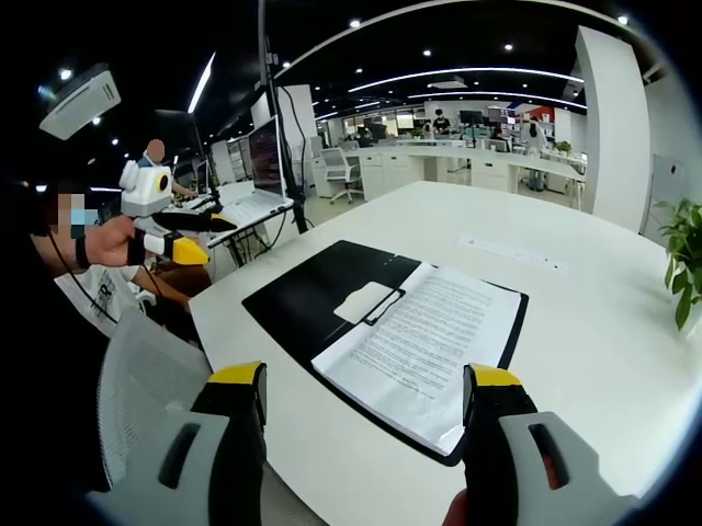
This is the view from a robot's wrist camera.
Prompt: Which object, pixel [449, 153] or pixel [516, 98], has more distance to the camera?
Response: pixel [516, 98]

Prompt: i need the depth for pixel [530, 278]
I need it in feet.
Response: approximately 1.2 feet

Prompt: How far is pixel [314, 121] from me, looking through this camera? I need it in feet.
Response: approximately 13.4 feet

